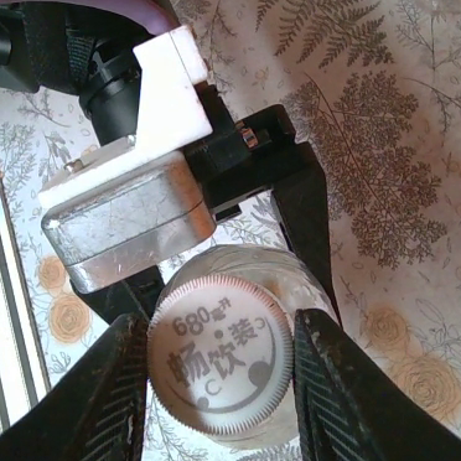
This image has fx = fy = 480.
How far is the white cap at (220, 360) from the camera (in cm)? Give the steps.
Real size ≈ 2.9 cm
Edges: (220, 275), (220, 435)
Apparent size = 435 - 275 = 160 px
Depth = focal length × real size / apparent size = 480 × 2.9 / 160 = 8.7 cm
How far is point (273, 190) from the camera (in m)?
0.186
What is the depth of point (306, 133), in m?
0.365
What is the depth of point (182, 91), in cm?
12.5
